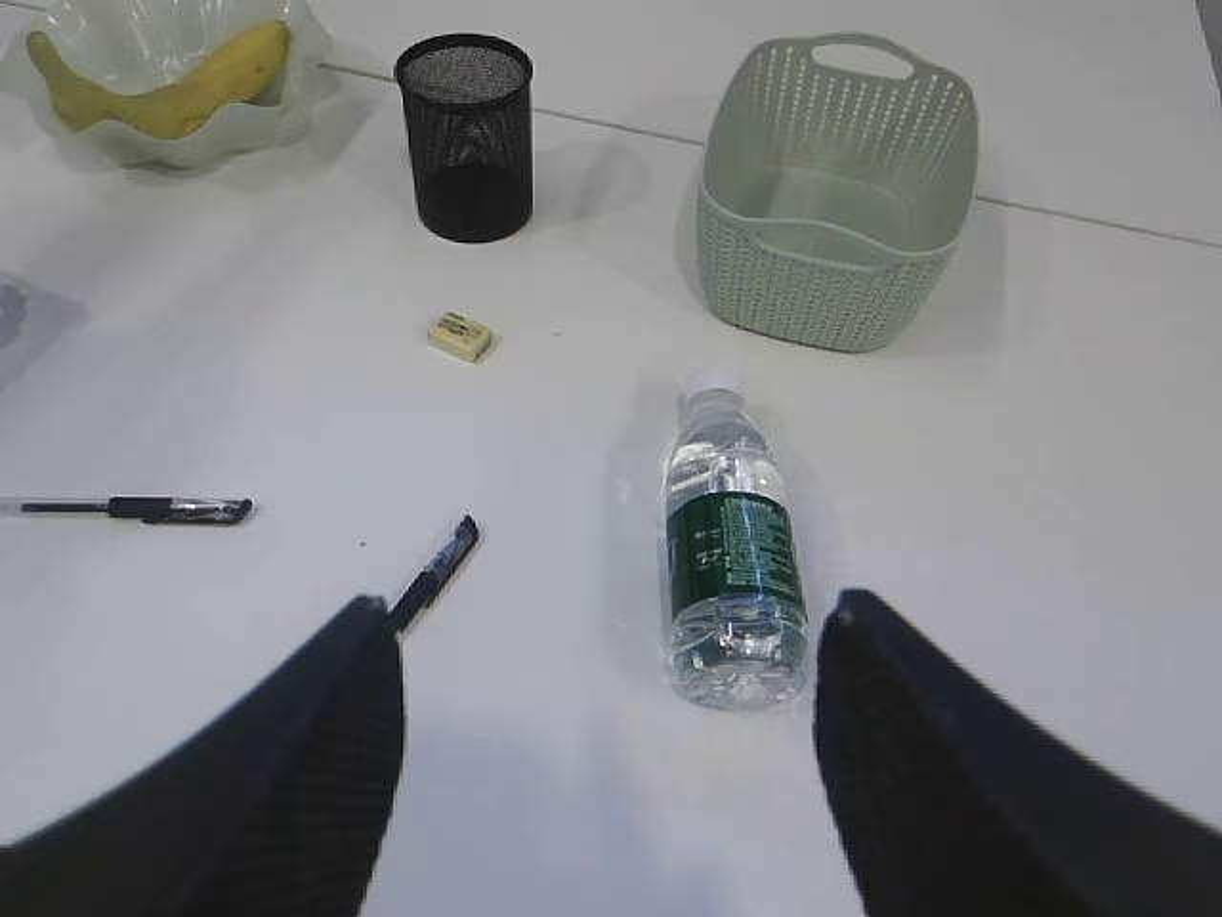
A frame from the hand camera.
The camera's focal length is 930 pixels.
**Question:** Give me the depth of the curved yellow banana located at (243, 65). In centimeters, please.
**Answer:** 68.8cm

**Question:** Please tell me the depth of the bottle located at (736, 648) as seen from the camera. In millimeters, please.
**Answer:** 392mm

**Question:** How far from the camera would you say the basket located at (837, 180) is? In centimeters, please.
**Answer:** 68.4cm

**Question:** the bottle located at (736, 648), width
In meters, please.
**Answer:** 0.056m

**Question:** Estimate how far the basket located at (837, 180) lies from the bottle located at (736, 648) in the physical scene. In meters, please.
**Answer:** 0.413m

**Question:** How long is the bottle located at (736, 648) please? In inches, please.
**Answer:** 6.6in

